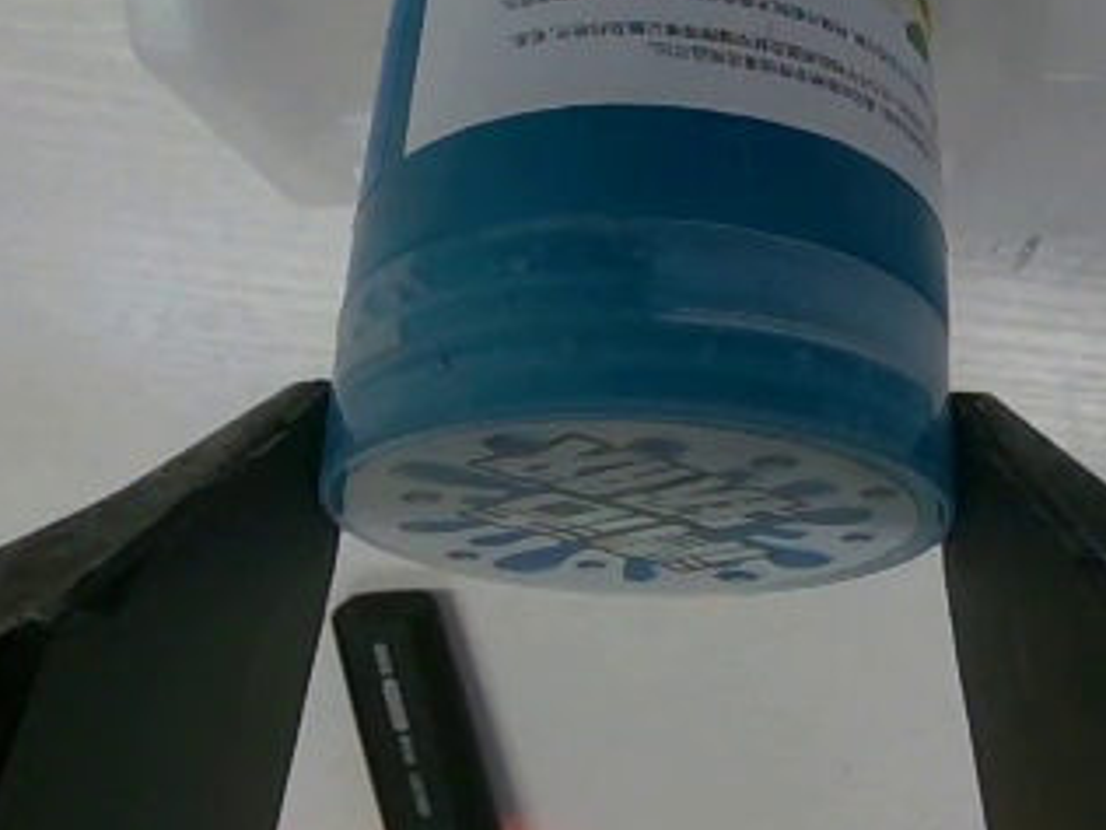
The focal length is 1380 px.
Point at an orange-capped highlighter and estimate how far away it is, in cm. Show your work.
Pixel: (400, 670)
Opposite edges: (380, 799), (485, 771)
Apparent span = √((485 - 380)² + (799 - 771)²) = 109 px
Physical span ≈ 2.5 cm
Distance from the camera = focal length × physical span / apparent span = 1380 × 2.5 / 109 = 31.7 cm
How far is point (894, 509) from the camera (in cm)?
12.7
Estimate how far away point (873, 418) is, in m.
0.118
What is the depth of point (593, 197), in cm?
11.8
